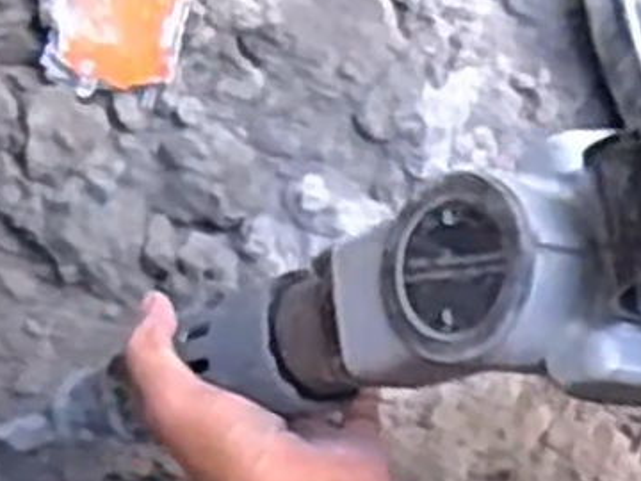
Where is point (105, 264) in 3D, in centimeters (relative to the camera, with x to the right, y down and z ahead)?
(-12.1, 1.4, 75.9)

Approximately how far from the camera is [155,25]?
771 mm

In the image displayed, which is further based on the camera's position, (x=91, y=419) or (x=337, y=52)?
(x=337, y=52)

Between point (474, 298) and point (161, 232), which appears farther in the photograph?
point (161, 232)

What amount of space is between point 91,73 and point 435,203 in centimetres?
34.2

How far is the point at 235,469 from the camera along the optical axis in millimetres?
541

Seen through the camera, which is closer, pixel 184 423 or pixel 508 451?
pixel 184 423

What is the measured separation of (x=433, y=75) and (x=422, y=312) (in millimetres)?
328

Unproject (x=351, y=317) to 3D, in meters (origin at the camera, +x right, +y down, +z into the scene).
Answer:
(0.011, 0.029, 0.510)

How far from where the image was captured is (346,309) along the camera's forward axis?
0.510 meters

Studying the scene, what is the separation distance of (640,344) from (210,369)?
186mm

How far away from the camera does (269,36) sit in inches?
31.69

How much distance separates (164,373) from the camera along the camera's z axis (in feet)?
1.864

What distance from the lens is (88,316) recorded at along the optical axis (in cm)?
77.2

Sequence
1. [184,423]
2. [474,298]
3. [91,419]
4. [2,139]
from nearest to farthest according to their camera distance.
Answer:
[474,298] → [184,423] → [91,419] → [2,139]

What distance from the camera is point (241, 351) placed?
0.561m

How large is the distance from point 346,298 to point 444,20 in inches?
13.61

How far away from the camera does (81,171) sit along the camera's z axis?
78.8 cm

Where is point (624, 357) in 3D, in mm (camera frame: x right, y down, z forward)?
(104, 40, 473)

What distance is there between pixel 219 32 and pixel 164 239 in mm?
129

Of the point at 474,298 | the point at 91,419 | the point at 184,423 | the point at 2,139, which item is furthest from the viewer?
the point at 2,139

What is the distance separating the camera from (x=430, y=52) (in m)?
0.804

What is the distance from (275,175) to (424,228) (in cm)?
30.3
